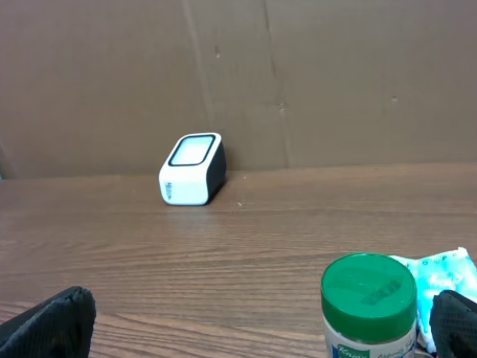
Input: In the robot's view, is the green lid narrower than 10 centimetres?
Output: yes
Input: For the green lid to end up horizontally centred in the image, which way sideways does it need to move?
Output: left
